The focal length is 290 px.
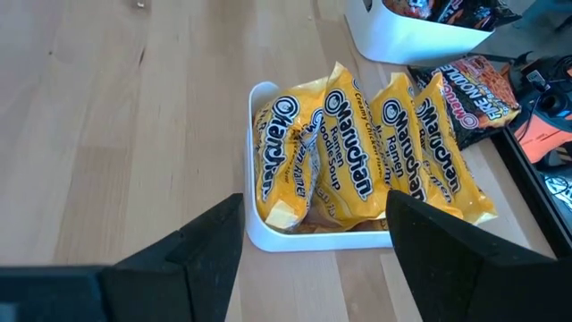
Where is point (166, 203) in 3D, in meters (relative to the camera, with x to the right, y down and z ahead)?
(-0.108, 0.039, 0.264)

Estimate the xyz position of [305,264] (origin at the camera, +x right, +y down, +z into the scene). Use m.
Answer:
(0.018, 0.096, 0.269)

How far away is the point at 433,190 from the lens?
0.208 metres

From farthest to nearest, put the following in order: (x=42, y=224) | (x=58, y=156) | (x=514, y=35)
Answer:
(x=514, y=35) → (x=58, y=156) → (x=42, y=224)

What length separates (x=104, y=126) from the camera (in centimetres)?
28.3

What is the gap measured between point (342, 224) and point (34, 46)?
1.190 ft

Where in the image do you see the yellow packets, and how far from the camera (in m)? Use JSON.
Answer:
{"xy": [358, 161], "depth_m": 0.221}

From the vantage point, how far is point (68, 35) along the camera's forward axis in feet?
1.064

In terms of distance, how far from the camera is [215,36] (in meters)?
0.384

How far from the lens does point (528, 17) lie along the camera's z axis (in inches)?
108.95

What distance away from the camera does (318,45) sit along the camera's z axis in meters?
0.429

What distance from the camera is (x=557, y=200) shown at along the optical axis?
1.263 feet

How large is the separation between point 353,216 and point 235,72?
23.4cm

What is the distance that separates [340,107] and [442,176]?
101 mm

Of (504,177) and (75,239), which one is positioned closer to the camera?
(75,239)

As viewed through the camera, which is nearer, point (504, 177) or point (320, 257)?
point (320, 257)

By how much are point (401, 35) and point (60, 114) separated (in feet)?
1.355

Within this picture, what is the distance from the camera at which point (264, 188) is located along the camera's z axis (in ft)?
0.634
